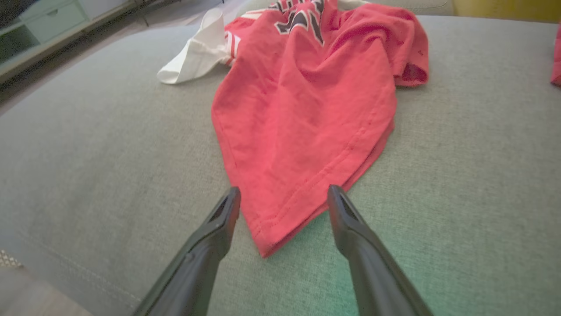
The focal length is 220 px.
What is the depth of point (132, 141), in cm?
21.4
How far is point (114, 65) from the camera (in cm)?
33.1
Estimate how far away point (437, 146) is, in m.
0.156
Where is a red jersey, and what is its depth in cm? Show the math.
Pixel: (307, 109)
Endpoints: (221, 148), (428, 66)
Apparent size = √((428 - 221)² + (148 - 66)²) = 223 px
Real size ≈ 19.9 cm
Distance = focal length · real size / apparent size = 220 · 19.9 / 223 = 19.6 cm
